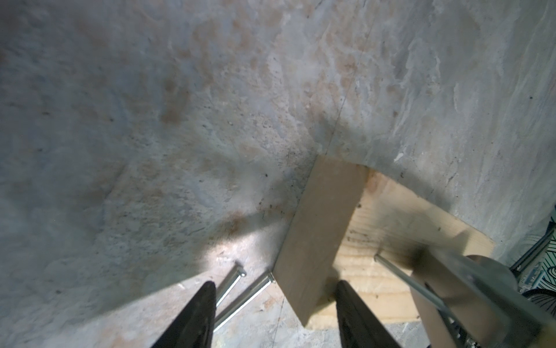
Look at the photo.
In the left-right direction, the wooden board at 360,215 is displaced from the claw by 4.0 centimeters right.
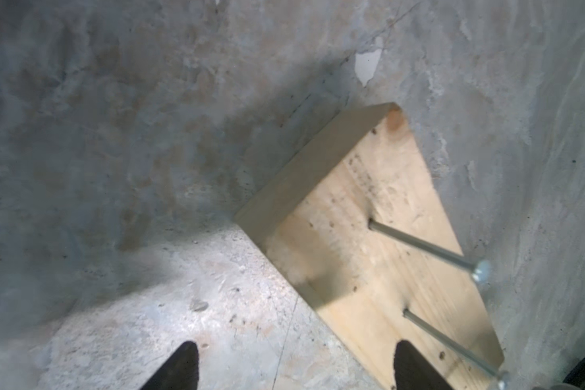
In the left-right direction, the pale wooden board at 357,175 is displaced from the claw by 2.4 centimeters right.
